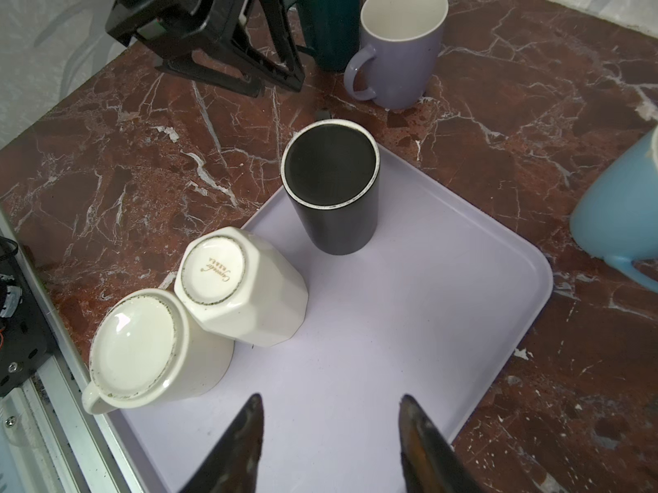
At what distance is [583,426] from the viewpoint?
0.725 feet

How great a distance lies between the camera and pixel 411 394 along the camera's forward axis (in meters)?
0.24

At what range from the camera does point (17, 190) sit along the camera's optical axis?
0.40m

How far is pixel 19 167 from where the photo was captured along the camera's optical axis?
41.7 cm

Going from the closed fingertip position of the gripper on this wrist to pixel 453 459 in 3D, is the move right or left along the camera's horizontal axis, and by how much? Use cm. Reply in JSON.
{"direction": "right", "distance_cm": 2.9}

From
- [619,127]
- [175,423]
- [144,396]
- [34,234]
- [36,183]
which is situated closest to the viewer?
[144,396]

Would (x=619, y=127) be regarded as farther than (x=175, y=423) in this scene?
Yes

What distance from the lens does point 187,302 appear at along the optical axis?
0.18m

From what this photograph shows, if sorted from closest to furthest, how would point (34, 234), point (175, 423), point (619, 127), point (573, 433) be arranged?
1. point (573, 433)
2. point (175, 423)
3. point (619, 127)
4. point (34, 234)

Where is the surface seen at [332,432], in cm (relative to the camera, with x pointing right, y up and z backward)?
(0.3, -15.2, -24.2)

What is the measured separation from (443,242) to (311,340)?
0.16 meters

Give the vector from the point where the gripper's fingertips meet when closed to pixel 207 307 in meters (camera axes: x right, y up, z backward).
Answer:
(-0.079, 0.014, -0.083)

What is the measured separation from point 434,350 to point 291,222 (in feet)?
0.62

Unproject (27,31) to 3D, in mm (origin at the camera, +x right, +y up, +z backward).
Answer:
(-470, 313, -432)

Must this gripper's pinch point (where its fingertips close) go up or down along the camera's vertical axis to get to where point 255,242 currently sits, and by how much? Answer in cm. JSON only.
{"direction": "up", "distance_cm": 5.4}

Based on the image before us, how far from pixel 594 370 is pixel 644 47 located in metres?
0.37

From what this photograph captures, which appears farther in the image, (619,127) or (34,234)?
(34,234)

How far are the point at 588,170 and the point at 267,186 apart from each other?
351 millimetres

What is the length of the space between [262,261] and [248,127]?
255mm

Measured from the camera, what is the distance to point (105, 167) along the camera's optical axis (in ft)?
1.28

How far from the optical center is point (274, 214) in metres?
0.32

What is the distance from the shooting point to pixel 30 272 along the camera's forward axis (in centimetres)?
34.9

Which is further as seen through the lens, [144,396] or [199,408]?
[199,408]

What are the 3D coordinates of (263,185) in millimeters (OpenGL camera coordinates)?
(-81, 70, -342)

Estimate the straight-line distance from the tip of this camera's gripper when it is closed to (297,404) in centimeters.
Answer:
18.2

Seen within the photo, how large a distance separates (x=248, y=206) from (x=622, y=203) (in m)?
0.34

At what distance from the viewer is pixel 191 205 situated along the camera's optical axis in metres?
0.35
